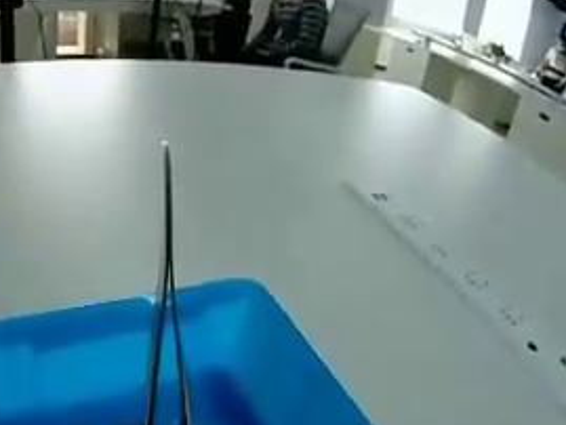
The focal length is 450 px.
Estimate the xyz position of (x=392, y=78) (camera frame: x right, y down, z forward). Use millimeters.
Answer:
(860, -992, 3194)

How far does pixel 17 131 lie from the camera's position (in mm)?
373

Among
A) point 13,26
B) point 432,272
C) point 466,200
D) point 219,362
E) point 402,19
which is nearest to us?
point 219,362

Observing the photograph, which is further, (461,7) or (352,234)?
(461,7)

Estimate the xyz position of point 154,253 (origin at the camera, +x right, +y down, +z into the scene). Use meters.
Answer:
(-0.079, 0.025, 0.267)

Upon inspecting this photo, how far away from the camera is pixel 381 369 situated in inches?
9.11

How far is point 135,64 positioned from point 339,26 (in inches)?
66.34

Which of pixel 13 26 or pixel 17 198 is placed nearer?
pixel 17 198

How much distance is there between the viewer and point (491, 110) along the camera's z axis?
316.0 centimetres

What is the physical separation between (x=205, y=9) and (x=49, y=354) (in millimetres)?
2259

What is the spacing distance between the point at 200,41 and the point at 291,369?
2.354 meters

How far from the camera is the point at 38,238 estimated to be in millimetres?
247

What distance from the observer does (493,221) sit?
0.454m

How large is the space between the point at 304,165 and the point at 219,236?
0.170 metres

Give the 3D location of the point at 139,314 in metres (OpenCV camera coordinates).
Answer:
(-0.053, 0.039, 0.158)

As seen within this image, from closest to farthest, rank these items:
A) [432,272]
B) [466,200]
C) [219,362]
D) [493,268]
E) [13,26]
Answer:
[219,362], [432,272], [493,268], [466,200], [13,26]

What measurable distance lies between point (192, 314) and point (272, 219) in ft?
0.562

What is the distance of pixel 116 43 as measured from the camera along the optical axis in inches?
104.02

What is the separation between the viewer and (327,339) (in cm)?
24.1

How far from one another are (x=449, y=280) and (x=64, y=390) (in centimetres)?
28.0

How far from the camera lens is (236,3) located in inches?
89.49

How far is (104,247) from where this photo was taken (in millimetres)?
258

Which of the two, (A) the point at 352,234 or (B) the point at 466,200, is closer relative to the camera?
(A) the point at 352,234
